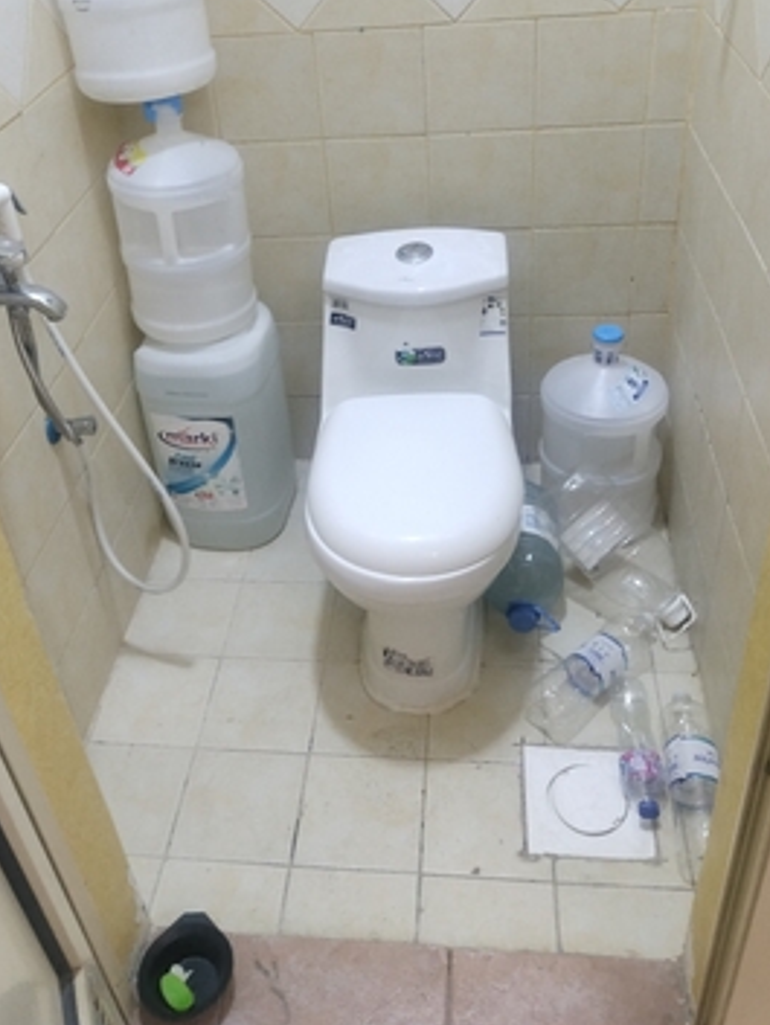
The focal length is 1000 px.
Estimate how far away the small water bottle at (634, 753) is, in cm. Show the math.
Opposite edges: (629, 678), (654, 829)
Physical size ≈ 25.3 cm
Apparent size = √((654 − 629)² + (829 − 678)²) = 153 px
Depth = focal length × physical size ÷ apparent size = 1000 × 25.3 ÷ 153 = 165.4 cm
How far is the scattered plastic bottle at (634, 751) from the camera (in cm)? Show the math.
Opposite edges: (628, 678), (652, 824)
Physical size ≈ 24.4 cm
Apparent size = √((652 − 628)² + (824 − 678)²) = 148 px
Depth = focal length × physical size ÷ apparent size = 1000 × 24.4 ÷ 148 = 164.9 cm
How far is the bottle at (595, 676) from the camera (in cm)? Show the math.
Opposite edges: (537, 728), (644, 625)
Physical size ≈ 26.8 cm
Apparent size = √((644 − 537)² + (728 − 625)²) = 149 px
Depth = focal length × physical size ÷ apparent size = 1000 × 26.8 ÷ 149 = 179.9 cm
